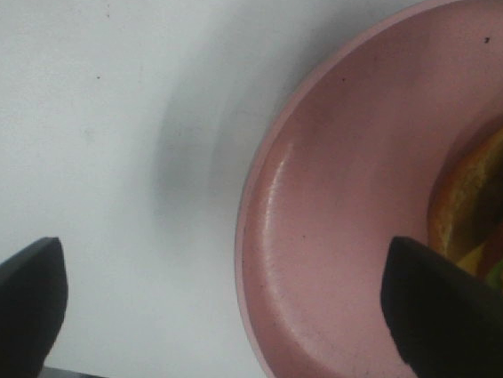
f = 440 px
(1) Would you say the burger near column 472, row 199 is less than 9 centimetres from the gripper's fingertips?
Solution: no
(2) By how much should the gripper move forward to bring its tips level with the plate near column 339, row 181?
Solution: about 0.08 metres
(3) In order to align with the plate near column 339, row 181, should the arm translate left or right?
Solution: right
